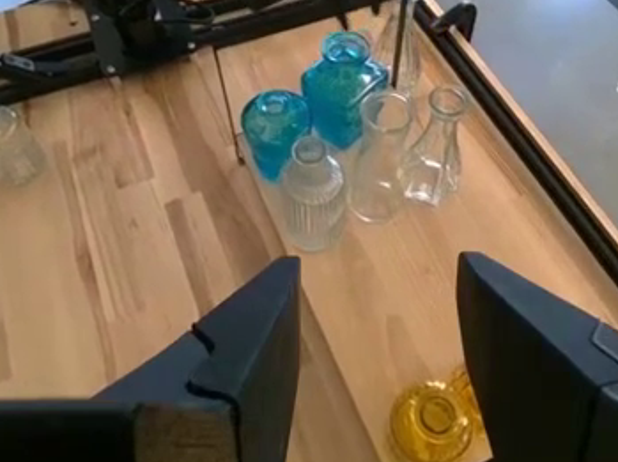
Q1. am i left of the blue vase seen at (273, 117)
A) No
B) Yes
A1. A

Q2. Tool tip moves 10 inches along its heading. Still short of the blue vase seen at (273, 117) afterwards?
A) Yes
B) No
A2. A

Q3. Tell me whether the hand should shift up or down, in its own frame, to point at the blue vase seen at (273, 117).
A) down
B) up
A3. A

